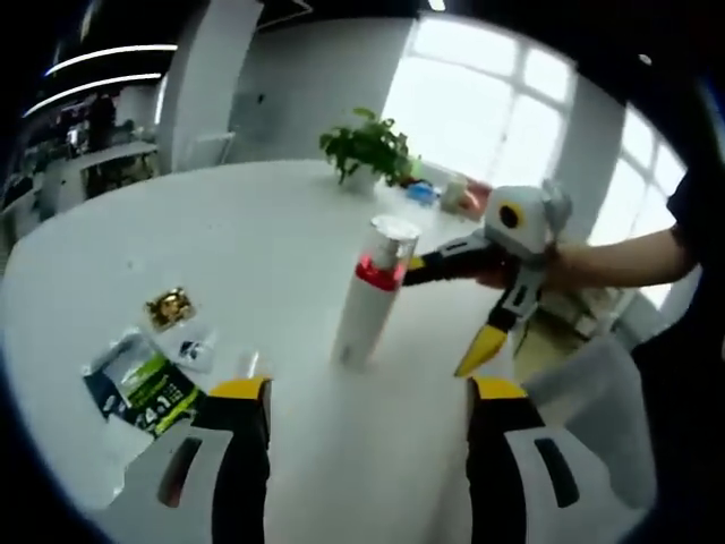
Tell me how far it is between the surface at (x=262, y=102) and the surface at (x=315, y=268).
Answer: roughly 330.3 centimetres
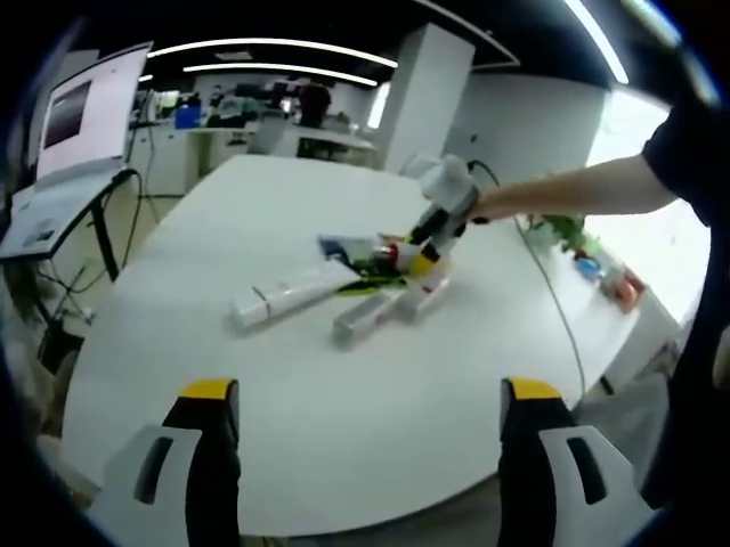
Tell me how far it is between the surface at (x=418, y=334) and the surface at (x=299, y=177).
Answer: roughly 66.1 centimetres
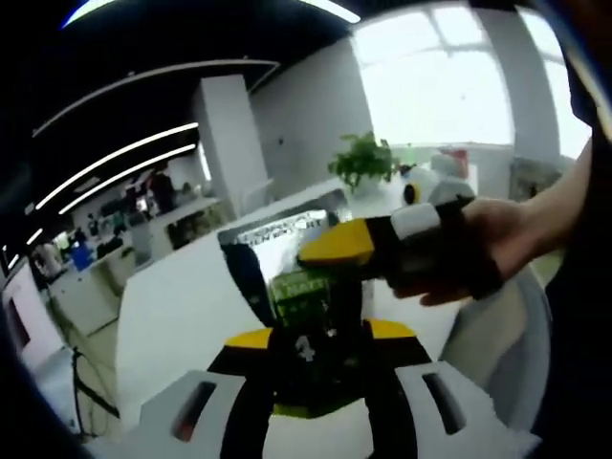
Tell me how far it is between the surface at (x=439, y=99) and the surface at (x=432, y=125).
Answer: roughly 33.3 centimetres
